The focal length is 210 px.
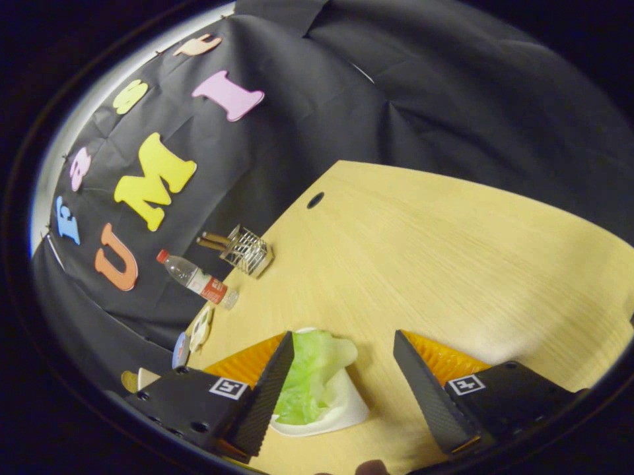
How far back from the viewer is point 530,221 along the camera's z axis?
0.338 ft

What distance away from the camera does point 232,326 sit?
39.8cm

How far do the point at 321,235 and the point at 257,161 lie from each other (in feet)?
1.74

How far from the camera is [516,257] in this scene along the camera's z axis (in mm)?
102

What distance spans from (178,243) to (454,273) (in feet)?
3.03

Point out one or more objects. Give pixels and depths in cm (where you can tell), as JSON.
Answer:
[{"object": "worktop", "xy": [448, 251], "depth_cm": 15.7}, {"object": "leafy greens", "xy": [310, 377]}, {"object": "white tray", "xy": [343, 413]}]

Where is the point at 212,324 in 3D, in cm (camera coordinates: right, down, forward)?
(-32.3, 28.8, 52.6)

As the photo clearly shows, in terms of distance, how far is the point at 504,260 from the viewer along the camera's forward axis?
10.9 centimetres

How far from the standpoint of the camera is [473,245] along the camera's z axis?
0.14m

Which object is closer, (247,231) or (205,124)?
(247,231)

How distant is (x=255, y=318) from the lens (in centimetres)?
33.9

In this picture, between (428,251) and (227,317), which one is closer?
(428,251)

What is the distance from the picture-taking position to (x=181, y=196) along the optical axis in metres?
0.69

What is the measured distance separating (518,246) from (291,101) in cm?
83.8

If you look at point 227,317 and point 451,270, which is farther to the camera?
point 227,317

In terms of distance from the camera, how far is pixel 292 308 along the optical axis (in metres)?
0.28

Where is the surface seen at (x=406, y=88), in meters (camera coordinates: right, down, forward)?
(0.265, -0.576, 0.480)

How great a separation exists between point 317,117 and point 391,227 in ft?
2.23
